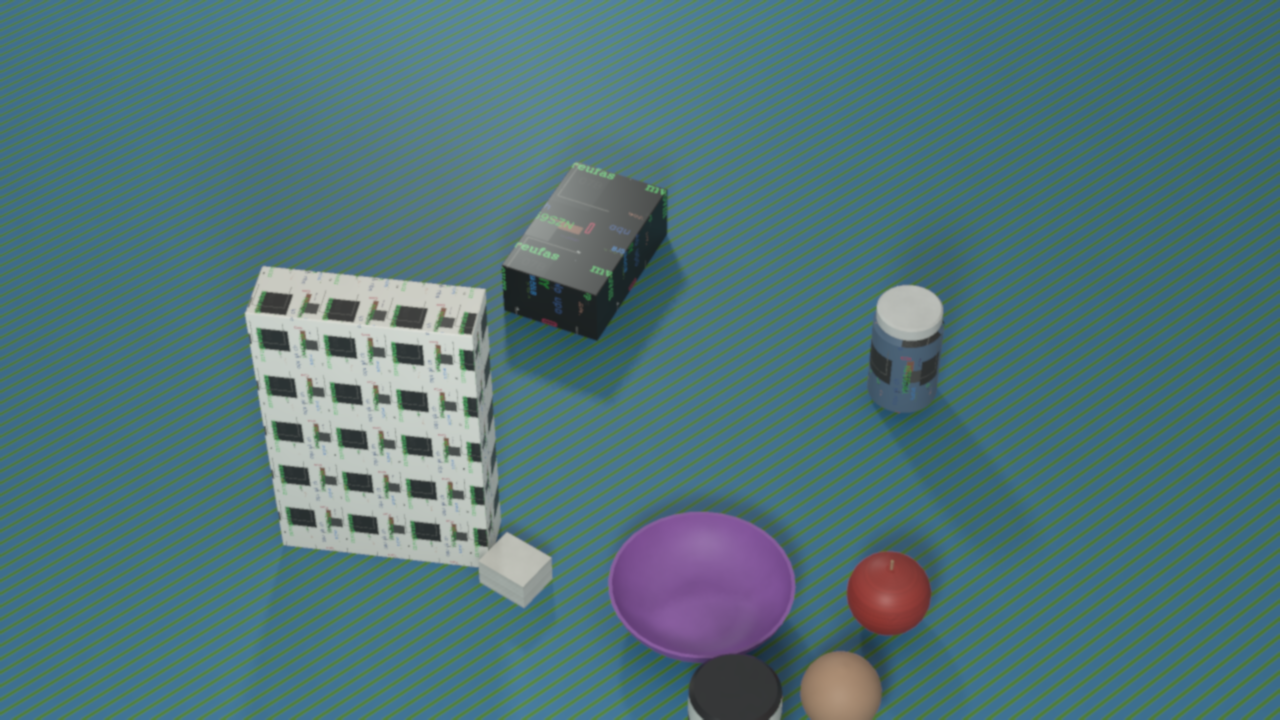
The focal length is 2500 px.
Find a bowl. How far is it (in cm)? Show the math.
Location: (701, 586)
Edges: (613, 604), (791, 566)
Size in the image = sqrt((791 - 613)^2 + (604 - 566)^2) = 182 px
Physical size: about 15.6 cm
Distance = focal length * physical size / size in the image = 2500 * 15.6 / 182 = 214.3 cm
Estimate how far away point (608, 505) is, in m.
2.24
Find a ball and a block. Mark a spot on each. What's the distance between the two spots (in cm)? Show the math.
Ball: pixel (841, 688), depth: about 202.5 cm
Block: pixel (515, 570), depth: about 215.3 cm
Difference in the image plane: about 28.3 cm
Depth difference = 215.3 - 202.5 = 12.8 cm
Distance = sqrt(difference in the image plane^2 + depth difference^2) = sqrt(28.3^2 + 12.8^2) = 31.1 cm
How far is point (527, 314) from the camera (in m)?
2.40
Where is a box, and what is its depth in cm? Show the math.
Location: (585, 250)
Edges: (536, 217), (635, 282)
Size in the image = sqrt((635 - 536)^2 + (282 - 217)^2) = 118 px
Physical size: about 11.4 cm
Distance = focal length * physical size / size in the image = 2500 * 11.4 / 118 = 241.5 cm
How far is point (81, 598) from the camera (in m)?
2.17
